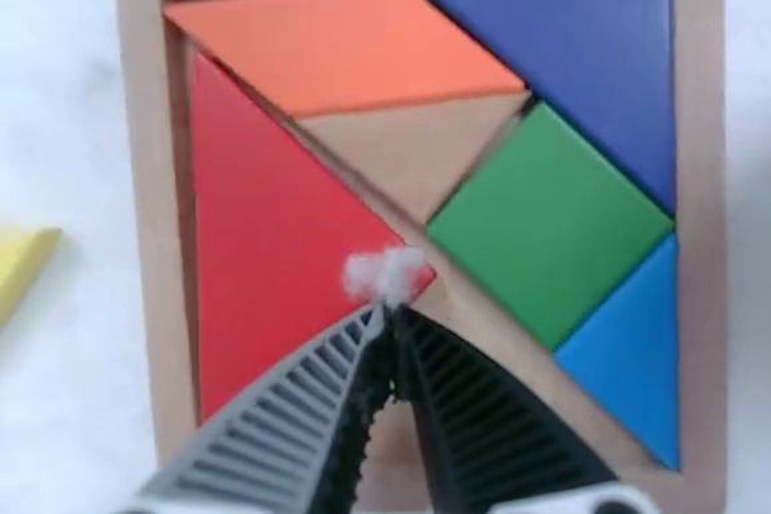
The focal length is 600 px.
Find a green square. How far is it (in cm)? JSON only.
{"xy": [546, 228], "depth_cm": 12.1}
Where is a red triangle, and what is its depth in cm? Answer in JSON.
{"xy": [268, 255], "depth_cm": 12.8}
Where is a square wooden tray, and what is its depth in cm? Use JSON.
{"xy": [140, 160], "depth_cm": 13.5}
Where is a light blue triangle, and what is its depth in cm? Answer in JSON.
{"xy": [626, 348], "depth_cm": 12.1}
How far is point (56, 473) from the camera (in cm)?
14.7
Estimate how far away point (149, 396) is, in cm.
14.1
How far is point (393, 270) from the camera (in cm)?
12.4
